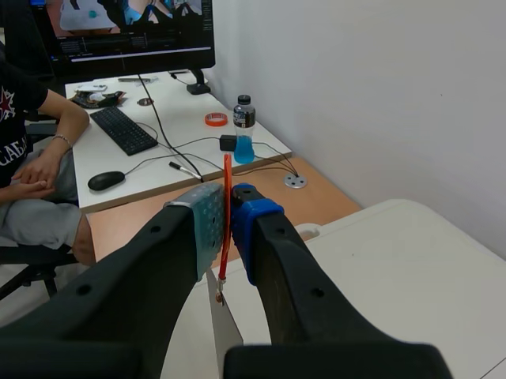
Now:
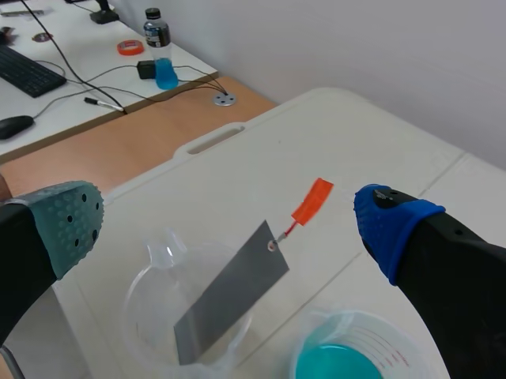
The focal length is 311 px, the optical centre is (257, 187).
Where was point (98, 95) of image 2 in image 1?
[181, 161]
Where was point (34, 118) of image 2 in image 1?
[125, 174]
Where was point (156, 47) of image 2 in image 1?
[241, 127]
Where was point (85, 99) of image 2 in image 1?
[170, 163]
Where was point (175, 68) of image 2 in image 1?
[254, 144]
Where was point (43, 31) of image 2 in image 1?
[146, 96]
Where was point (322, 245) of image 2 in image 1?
out of view
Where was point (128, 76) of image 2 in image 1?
[210, 147]
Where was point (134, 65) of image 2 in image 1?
[217, 137]
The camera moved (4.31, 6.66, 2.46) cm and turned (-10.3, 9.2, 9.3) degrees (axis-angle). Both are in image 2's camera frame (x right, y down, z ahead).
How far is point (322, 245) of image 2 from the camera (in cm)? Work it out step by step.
Same point in image 1: out of view, so can't triangulate
Depth by eye ≈ 36.3 cm
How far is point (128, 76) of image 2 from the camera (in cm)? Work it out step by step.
Same point in image 1: (210, 147)
Lens distortion: small
With the camera's turn undone = (210, 147) rotated by (10.3, -9.2, -9.3) degrees = (143, 99)
Disparity in y = 99 - 76 = 23 px
Pixels from centre = 99 - 187 = -88 px
Depth = (focal length · move down - pixels from centre · move ahead) / disparity = (311 · 6.66 - (-88) · 2.46) / 23 = (2071.26 - (-216.48)) / 23 = 2287.74 / 23 = 99.5 cm
